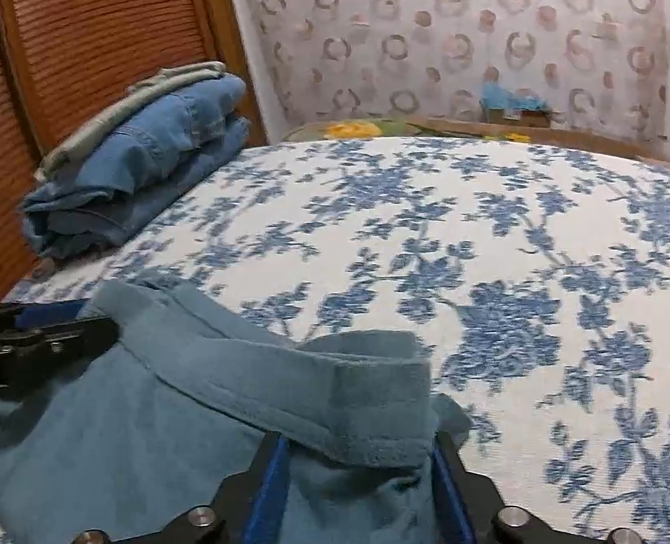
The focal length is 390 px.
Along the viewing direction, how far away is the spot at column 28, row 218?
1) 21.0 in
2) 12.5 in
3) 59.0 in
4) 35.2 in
2
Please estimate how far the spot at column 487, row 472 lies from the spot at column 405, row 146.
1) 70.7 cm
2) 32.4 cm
2
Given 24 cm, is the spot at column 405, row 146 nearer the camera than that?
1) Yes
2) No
2
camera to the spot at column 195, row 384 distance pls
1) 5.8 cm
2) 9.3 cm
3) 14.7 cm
3
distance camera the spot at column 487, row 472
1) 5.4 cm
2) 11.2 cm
2
